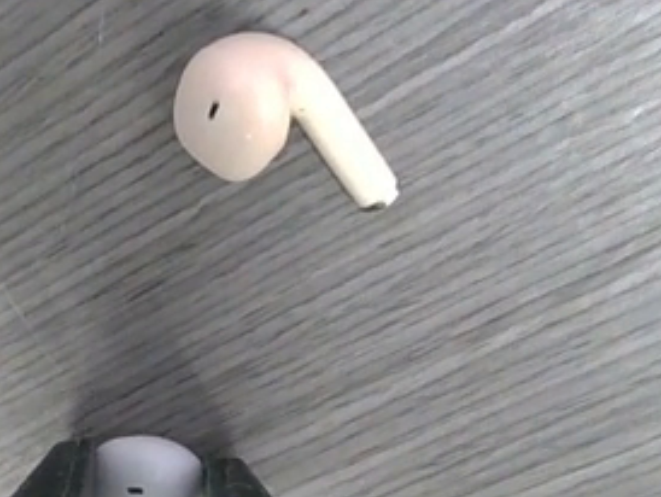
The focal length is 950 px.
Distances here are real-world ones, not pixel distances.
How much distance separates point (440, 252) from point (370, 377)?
0.071 ft

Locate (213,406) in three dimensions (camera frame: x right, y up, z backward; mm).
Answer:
(-18, -24, -143)

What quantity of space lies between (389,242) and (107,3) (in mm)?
49

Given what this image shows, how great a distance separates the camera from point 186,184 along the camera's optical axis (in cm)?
13.0

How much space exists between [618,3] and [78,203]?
0.073 meters

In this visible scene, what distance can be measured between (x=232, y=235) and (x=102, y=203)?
19mm

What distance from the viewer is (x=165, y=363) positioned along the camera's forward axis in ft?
0.458

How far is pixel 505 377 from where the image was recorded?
0.476ft

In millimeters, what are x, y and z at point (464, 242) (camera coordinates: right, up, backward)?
(18, 0, -137)

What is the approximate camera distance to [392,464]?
0.149 m

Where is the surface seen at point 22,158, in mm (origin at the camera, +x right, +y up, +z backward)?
(-42, 13, -126)

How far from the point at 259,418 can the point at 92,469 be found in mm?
27

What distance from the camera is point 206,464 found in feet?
0.445

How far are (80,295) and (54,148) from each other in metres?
0.022

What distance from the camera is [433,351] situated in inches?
5.61

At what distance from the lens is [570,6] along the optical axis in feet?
0.415

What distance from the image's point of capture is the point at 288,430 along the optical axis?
14.5 cm

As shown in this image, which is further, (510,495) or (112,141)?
(510,495)

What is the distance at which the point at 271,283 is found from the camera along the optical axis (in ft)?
0.447
